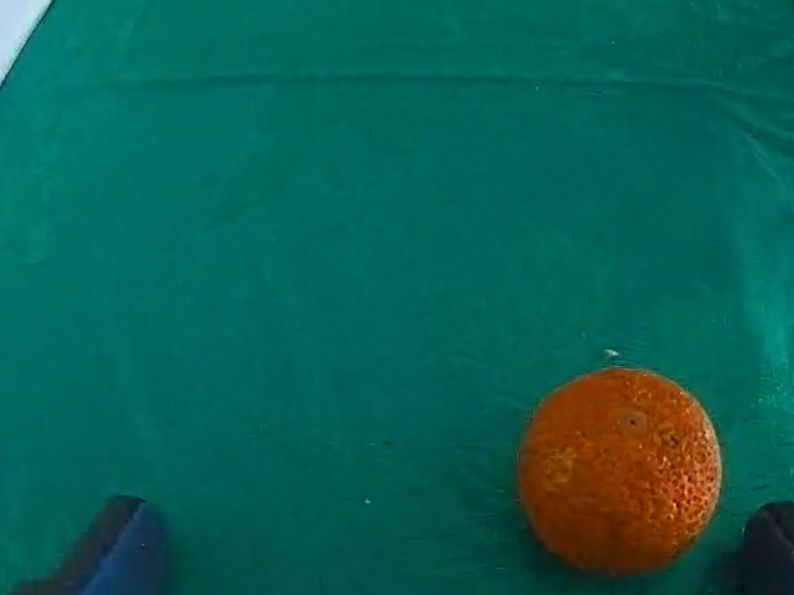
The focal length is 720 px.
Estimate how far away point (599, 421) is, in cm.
10.4
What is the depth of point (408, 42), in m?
0.197
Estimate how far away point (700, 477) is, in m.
0.100
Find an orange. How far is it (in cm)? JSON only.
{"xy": [619, 456], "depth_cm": 10.0}
